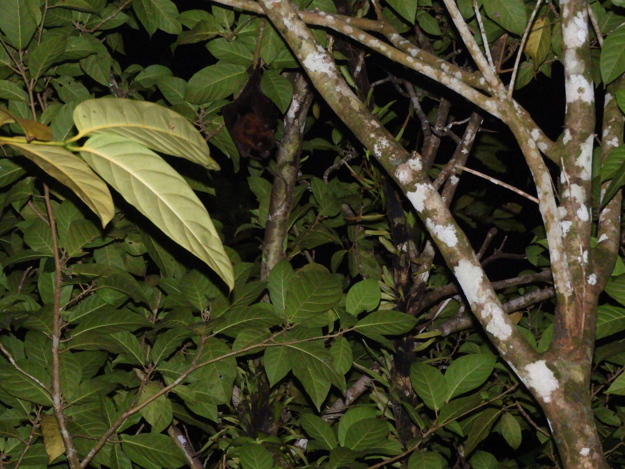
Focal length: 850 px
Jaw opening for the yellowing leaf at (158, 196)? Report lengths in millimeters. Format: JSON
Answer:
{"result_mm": 68}
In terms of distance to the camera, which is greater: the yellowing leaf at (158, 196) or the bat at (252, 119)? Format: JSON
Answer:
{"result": "bat"}
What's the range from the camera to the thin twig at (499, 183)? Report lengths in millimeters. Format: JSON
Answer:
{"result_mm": 1573}
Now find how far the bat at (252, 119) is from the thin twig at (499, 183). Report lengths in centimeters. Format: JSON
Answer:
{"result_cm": 58.2}
